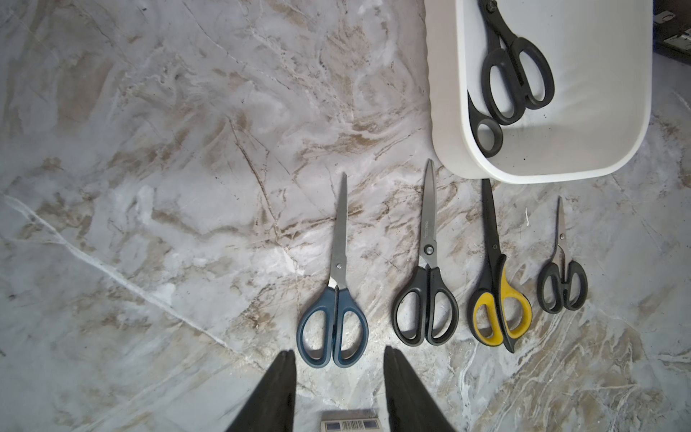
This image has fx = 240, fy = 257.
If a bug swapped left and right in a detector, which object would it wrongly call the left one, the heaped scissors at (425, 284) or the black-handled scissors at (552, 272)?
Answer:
the black-handled scissors
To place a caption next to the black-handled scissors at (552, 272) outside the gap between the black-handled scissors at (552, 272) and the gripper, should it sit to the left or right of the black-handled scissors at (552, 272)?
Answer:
right
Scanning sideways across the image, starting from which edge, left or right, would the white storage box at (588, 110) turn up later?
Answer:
left
